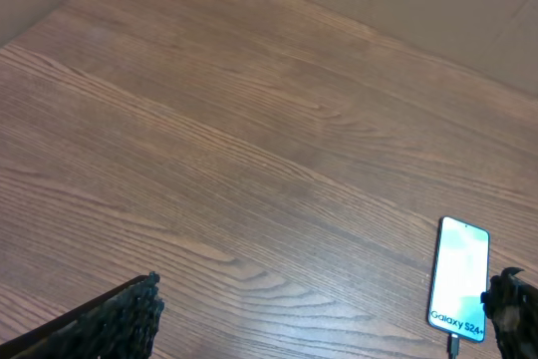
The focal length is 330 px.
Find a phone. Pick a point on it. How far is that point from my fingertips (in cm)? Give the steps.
Where the fingertips would meet: at (311, 294), depth ≈ 9.5 cm
Phone: at (460, 270), depth ≈ 44.3 cm
Forward = object depth - fingertip depth = 44.3 - 9.5 = 34.8 cm
Right of the fingertips ≈ 20.2 cm
Down from the fingertips ≈ 9.1 cm
Distance = sqrt(forward^2 + right^2 + down^2) = sqrt(34.8^2 + 20.2^2 + 9.1^2) = 41.3 cm
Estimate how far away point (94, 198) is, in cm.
40.2
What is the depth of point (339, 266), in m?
0.420
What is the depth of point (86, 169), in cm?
41.8
